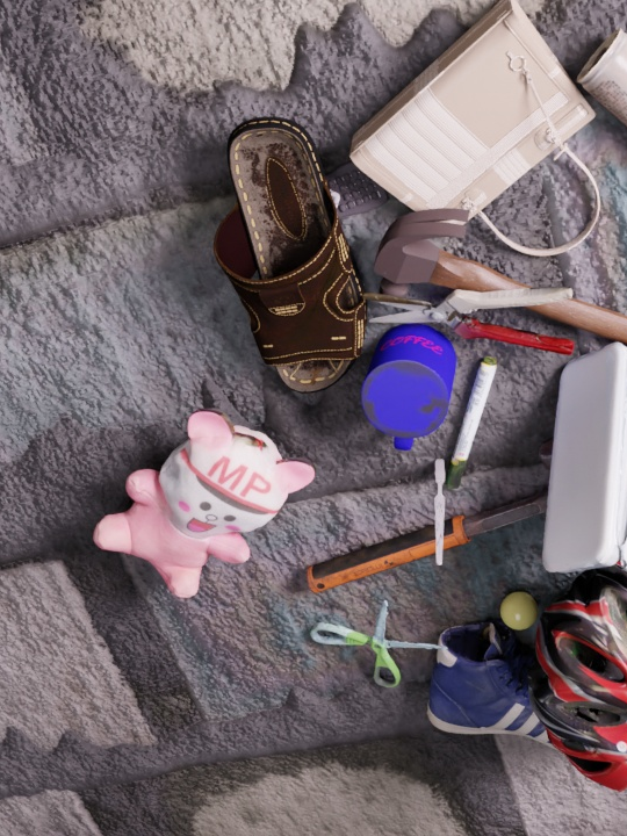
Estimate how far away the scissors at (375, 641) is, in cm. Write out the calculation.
Opposite edges: (310, 631), (448, 651)
Actual size across the line of sight ≈ 15.0 cm
Apparent size = √((448 − 310)² + (651 − 631)²) = 139 px
Focal length ≈ 1070 px
Depth = focal length × actual size ÷ apparent size = 1070 × 15.0 ÷ 139 = 115.5 cm
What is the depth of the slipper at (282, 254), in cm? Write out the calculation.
Opposite edges: (240, 124), (328, 386)
Actual size across the line of sight ≈ 24.4 cm
Apparent size = √((328 − 240)² + (386 − 124)²) = 276 px
Depth = focal length × actual size ÷ apparent size = 1070 × 24.4 ÷ 276 = 94.6 cm
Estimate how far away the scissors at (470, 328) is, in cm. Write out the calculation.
Opposite edges: (370, 320), (573, 347)
Actual size across the line of sight ≈ 18.3 cm
Apparent size = √((573 − 370)² + (347 − 320)²) = 205 px
Depth = focal length × actual size ÷ apparent size = 1070 × 18.3 ÷ 205 = 95.5 cm
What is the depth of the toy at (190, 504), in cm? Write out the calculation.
Opposite edges: (259, 431), (151, 564)
Actual size across the line of sight ≈ 17.1 cm
Apparent size = √((259 − 151)² + (564 − 431)²) = 171 px
Depth = focal length × actual size ÷ apparent size = 1070 × 17.1 ÷ 171 = 107.0 cm
